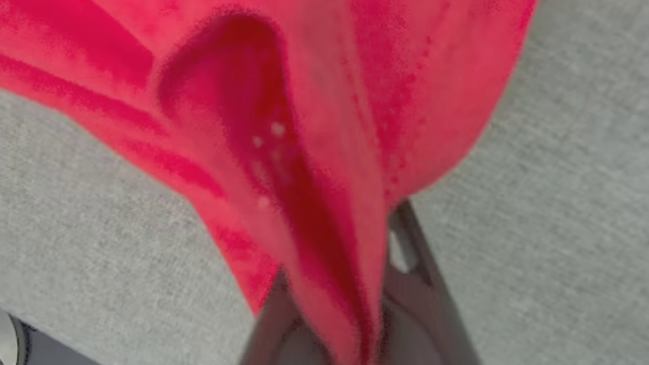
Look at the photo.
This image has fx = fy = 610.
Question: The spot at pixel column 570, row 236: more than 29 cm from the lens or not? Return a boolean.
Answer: False

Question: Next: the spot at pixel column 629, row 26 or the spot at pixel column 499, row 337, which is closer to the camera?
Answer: The spot at pixel column 629, row 26

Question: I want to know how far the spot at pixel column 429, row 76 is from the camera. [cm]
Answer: About 13.5 cm

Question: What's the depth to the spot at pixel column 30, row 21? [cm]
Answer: About 14.6 cm

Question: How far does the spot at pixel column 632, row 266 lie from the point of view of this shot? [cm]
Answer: About 14.7 cm

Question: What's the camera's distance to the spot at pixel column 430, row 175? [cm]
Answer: About 14.4 cm

